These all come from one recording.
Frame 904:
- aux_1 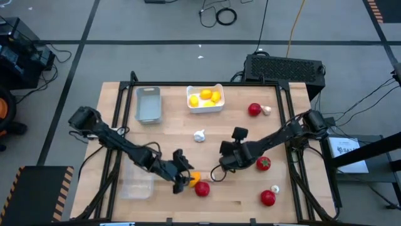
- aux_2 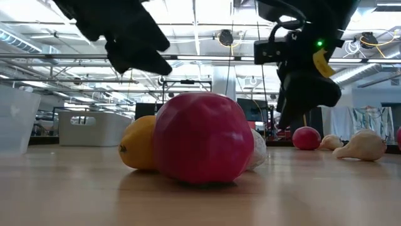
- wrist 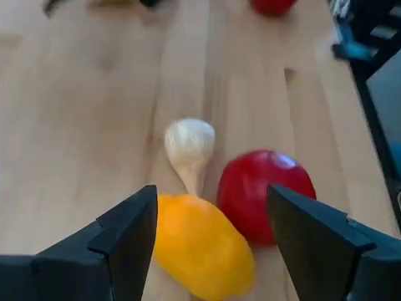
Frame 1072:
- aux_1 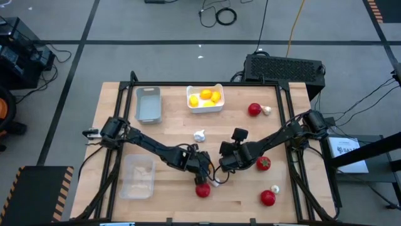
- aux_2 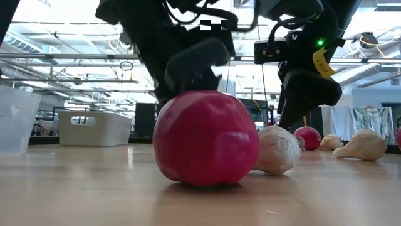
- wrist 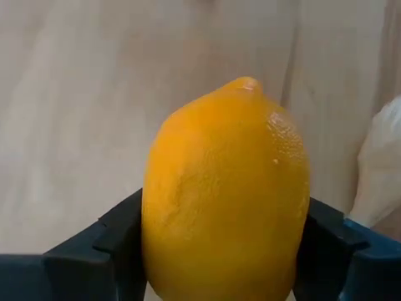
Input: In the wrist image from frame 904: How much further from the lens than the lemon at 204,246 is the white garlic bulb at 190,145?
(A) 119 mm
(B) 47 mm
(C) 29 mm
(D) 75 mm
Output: B
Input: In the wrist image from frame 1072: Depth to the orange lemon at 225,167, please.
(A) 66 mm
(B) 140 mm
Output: A
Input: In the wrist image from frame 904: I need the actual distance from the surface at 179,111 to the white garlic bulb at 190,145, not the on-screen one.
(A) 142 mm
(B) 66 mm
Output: B
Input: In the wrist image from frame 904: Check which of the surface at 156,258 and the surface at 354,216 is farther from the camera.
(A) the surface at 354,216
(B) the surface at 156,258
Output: A
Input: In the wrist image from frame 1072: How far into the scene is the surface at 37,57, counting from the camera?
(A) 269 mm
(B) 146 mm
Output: B
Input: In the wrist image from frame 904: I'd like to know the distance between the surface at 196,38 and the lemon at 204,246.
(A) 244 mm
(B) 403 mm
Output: A
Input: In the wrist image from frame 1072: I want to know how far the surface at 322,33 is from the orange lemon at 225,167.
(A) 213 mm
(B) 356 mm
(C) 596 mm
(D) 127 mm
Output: D
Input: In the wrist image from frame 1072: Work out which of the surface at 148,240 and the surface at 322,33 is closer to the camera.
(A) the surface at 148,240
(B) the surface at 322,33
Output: A
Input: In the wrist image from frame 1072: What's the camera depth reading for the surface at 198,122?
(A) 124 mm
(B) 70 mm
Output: B
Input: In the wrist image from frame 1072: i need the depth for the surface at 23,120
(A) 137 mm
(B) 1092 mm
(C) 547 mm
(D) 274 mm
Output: A
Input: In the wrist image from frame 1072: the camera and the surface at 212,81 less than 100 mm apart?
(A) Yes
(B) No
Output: B
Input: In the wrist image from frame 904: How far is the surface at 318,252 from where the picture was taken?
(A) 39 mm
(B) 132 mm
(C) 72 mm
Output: C
